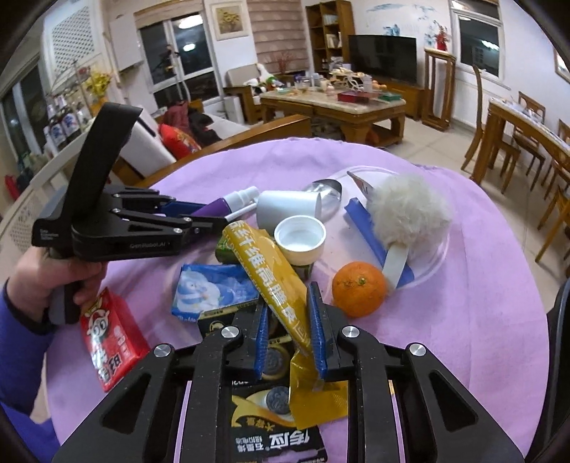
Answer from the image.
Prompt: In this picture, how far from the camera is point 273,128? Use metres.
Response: Estimated at 0.824 m.

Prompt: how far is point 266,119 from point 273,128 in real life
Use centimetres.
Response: Roughly 164.4 cm in a straight line.

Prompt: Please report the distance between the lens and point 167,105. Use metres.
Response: 2.364 m.

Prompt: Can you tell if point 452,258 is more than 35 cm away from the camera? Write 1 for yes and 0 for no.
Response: 0

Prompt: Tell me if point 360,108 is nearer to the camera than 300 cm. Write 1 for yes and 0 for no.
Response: 1

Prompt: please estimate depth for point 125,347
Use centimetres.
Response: It's 11.4 cm away.

